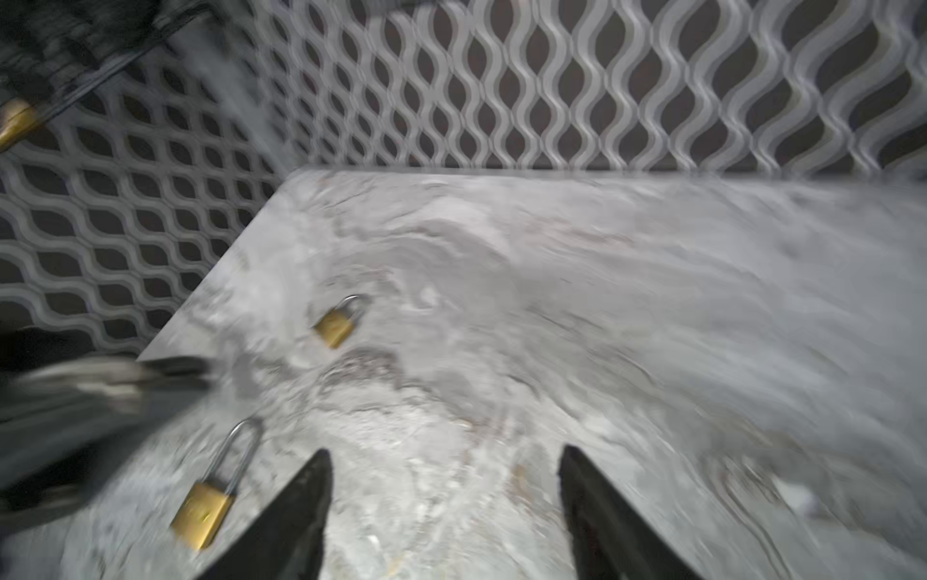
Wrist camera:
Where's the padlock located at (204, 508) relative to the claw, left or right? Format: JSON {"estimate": "left"}
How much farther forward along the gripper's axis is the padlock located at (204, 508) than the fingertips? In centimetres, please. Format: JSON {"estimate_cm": 14.7}
